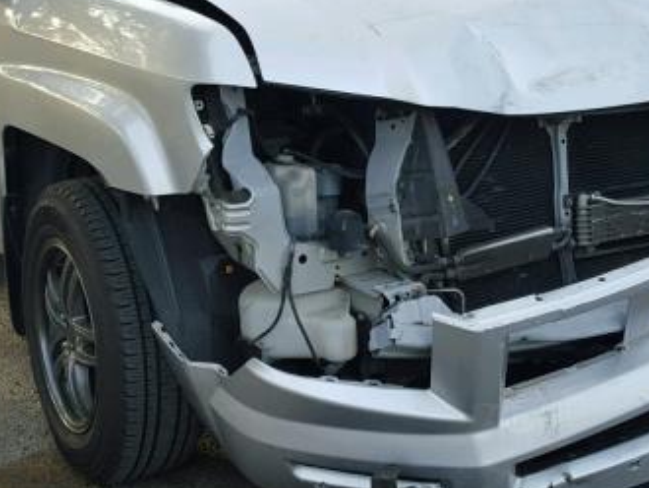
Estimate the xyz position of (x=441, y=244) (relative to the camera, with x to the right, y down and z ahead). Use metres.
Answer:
(0.28, 0.00, 3.16)

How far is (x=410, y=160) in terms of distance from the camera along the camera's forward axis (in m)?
3.16

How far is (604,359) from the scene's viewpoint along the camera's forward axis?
310cm

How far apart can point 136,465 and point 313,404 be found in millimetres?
747

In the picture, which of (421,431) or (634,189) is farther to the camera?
(634,189)

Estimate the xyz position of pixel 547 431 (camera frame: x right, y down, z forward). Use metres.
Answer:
(0.50, 0.42, 2.94)

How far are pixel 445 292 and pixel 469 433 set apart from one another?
36cm

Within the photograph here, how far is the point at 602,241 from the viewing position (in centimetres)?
337

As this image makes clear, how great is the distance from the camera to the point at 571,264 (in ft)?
11.0

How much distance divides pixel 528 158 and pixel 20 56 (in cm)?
153

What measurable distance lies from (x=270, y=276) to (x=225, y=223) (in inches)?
6.5

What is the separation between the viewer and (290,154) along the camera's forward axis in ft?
10.6

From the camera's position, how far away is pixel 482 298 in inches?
128

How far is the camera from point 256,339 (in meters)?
3.15

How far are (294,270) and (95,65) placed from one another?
0.79 m

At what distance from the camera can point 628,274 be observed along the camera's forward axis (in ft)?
9.99

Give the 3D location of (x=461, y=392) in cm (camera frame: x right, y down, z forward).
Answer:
(30, 33, 290)

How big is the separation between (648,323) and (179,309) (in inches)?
44.7

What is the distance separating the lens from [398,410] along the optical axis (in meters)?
2.93
